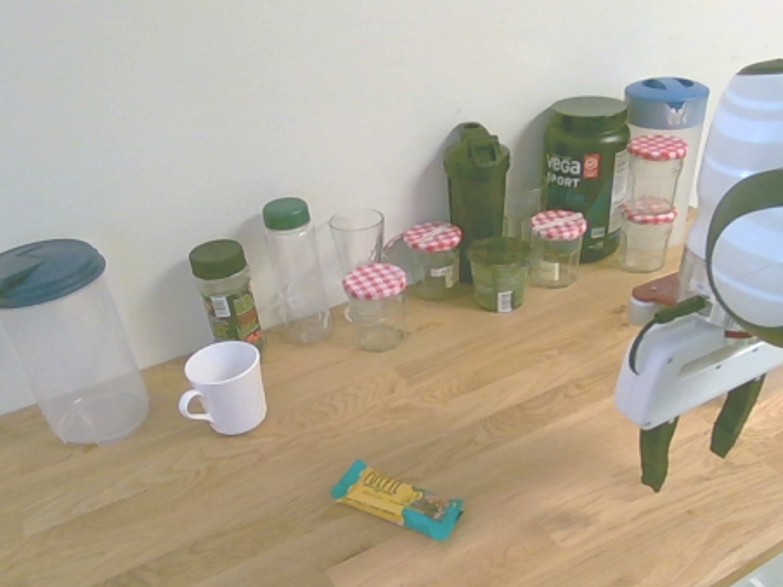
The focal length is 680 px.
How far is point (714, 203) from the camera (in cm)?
46.8
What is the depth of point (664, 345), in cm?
49.0
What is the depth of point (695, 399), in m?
0.538
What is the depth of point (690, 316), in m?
0.506
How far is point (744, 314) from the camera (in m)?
0.383
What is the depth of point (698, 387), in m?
0.532
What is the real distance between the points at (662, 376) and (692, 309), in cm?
5.4
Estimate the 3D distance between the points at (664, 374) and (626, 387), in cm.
3.2
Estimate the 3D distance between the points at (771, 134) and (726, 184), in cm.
4.0
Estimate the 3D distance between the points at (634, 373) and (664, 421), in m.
0.064
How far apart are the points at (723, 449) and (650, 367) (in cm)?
19.7
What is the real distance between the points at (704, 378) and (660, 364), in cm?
6.2
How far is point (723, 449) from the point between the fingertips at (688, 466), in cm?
4.0
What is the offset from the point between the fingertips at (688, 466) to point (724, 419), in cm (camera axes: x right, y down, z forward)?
3.2, -4.3, -0.3
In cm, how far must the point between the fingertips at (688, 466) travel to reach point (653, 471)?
5.5
